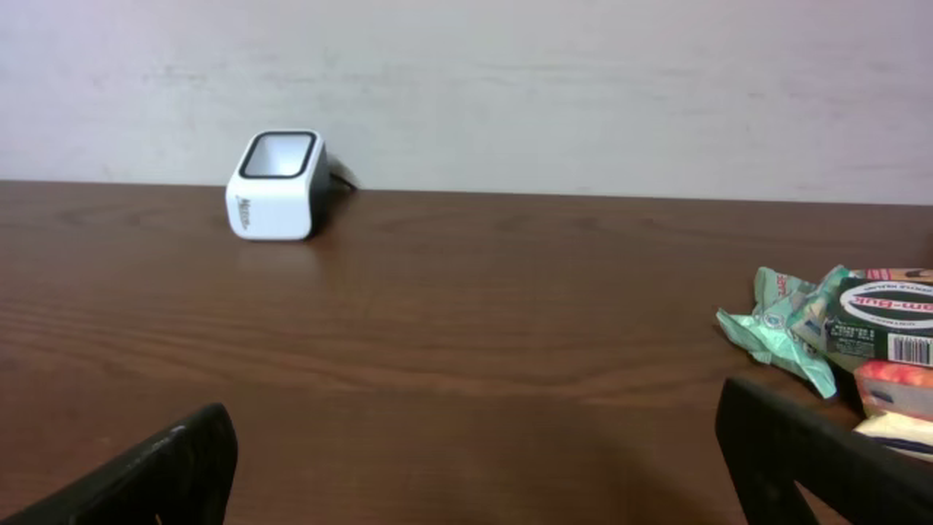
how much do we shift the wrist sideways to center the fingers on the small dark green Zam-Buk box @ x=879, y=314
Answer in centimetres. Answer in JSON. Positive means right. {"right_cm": 25.8}
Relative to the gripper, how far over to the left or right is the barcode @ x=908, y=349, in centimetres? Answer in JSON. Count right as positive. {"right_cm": 25.7}
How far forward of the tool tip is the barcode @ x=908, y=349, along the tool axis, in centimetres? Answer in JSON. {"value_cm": 15.5}
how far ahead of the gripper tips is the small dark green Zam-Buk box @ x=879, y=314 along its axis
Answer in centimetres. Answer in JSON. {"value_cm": 18.1}
